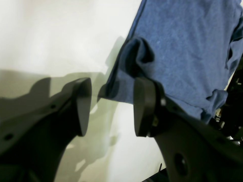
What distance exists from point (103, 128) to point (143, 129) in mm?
81

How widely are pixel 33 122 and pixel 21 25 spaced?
0.213 feet

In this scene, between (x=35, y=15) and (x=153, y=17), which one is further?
(x=153, y=17)

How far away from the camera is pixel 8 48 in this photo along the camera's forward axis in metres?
0.085

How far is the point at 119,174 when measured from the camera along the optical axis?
21.5 cm

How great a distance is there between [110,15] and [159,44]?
82mm

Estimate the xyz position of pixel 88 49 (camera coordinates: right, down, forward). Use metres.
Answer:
(-0.029, -0.036, 0.121)

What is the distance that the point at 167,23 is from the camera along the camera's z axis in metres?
0.180

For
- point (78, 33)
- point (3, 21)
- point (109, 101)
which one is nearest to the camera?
point (3, 21)

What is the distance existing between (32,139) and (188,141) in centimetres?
7.2

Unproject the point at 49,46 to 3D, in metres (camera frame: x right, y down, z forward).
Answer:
(-0.053, -0.033, 0.100)

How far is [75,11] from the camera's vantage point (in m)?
0.105

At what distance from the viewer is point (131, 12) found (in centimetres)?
13.9

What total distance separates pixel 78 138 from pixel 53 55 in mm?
87

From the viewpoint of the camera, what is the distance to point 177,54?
20.9 centimetres

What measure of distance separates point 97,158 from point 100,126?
0.046 meters

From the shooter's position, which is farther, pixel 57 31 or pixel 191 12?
pixel 191 12

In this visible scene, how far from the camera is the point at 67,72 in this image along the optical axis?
4.56 inches

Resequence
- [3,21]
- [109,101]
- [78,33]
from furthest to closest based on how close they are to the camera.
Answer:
[109,101]
[78,33]
[3,21]

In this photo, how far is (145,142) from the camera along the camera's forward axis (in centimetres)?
23.8

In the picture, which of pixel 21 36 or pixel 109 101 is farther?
pixel 109 101

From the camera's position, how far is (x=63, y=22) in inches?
3.99

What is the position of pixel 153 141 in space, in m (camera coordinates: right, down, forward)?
(0.059, 0.095, 0.255)
